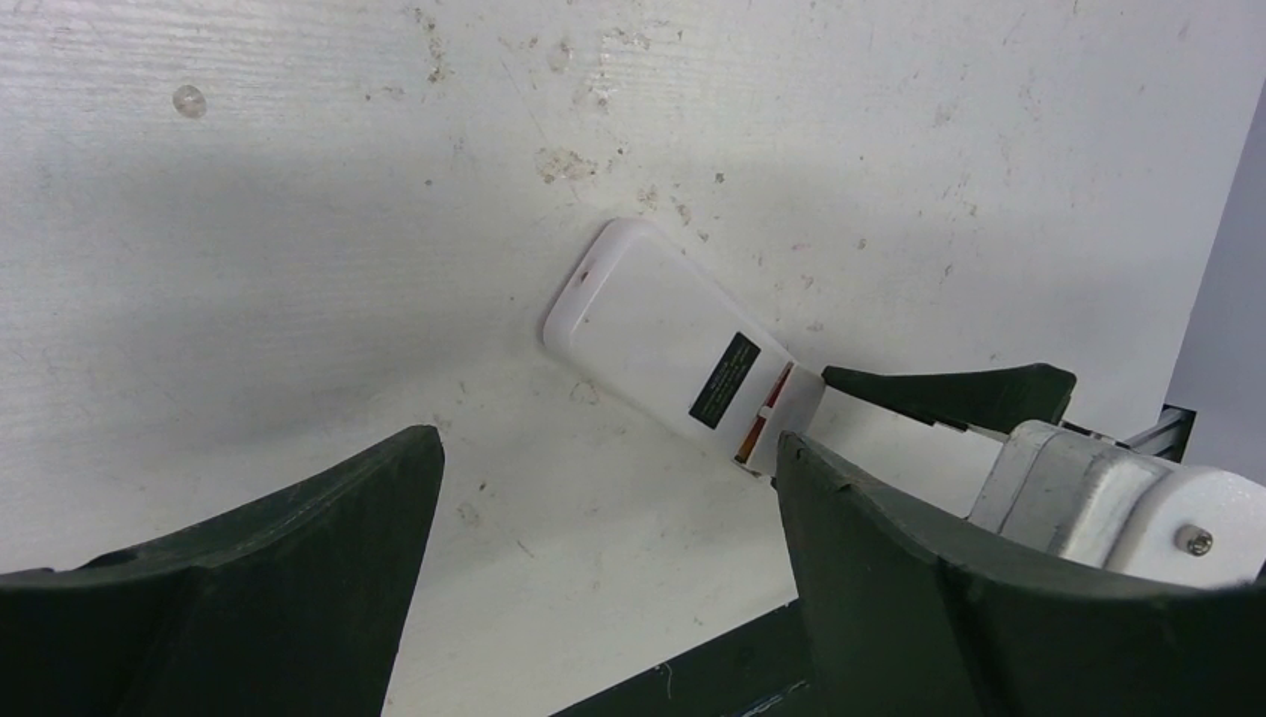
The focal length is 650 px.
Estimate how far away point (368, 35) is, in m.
0.168
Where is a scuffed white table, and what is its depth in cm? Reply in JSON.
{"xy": [270, 194], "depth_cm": 16.6}
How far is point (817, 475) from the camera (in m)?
0.116
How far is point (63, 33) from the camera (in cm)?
13.7
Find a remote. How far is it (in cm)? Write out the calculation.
Pixel: (659, 335)
Opposite edges: (646, 415), (725, 294)
Span in the image = √((725 - 646)² + (415 - 294)²) = 145 px
Real span ≈ 5.4 cm
Distance from the camera = focal length × real span / span in the image = 650 × 5.4 / 145 = 24.2 cm
